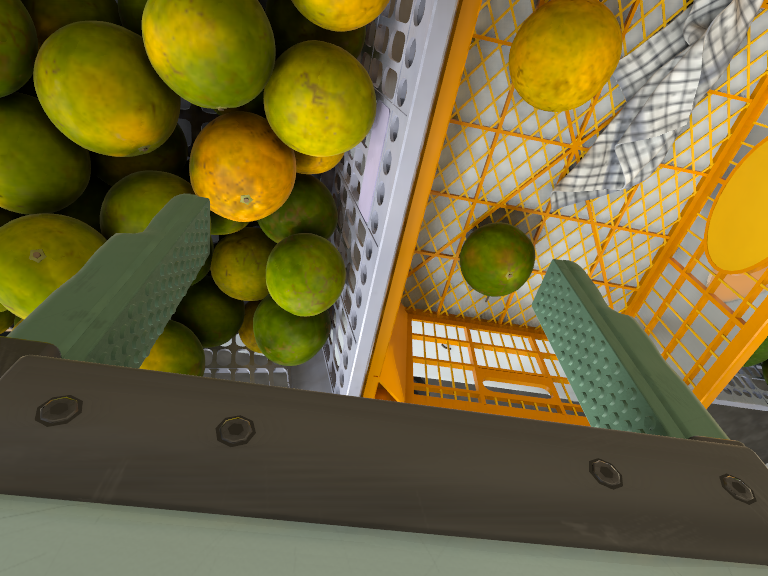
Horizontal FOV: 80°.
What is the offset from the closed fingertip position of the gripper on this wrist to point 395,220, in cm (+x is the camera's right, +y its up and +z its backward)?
(0.7, 2.8, -11.4)

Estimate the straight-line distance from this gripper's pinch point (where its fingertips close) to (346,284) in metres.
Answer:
0.200

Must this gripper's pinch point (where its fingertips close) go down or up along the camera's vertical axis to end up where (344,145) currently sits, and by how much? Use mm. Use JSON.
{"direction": "up", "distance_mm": 74}

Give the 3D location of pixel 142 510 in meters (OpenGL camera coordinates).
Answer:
(-0.025, -0.023, -0.048)

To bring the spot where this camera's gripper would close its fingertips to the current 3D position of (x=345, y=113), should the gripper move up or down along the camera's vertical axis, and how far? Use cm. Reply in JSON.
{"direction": "up", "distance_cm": 8.6}

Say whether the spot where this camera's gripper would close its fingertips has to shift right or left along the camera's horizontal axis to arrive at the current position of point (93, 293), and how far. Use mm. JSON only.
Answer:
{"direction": "left", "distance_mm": 58}

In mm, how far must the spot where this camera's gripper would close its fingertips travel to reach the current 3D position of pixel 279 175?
154

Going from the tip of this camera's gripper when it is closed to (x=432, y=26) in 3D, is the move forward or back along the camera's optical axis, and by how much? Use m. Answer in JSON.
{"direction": "forward", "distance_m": 0.060}

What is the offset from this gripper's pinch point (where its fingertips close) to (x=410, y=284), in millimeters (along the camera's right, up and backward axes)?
(27, -7, -310)

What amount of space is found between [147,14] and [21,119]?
0.090 metres

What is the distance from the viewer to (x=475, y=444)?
0.064 m

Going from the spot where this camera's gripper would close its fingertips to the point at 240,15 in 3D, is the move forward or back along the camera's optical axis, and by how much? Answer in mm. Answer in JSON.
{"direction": "forward", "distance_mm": 68}

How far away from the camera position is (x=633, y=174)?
15.15 inches

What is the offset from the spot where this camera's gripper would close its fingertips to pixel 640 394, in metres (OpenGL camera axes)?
(0.058, -0.035, 0.049)

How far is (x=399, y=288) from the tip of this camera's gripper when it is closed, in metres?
0.163

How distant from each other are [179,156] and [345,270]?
13.8cm

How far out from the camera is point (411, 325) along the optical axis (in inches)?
18.17

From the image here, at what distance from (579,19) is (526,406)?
1.520 meters

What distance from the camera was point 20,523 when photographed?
0.044m

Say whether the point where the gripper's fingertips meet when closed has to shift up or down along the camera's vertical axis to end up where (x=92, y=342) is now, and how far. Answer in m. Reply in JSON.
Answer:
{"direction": "down", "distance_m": 0.021}
